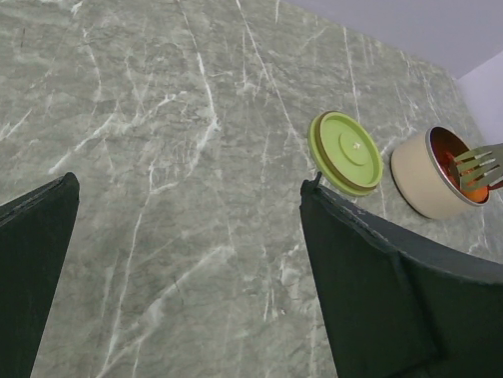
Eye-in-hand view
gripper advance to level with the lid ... 8.5 inches
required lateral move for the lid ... right
